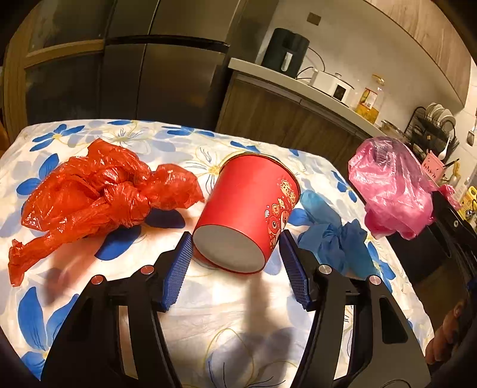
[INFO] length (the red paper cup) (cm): 10
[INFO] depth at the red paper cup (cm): 12
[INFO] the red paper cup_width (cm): 5
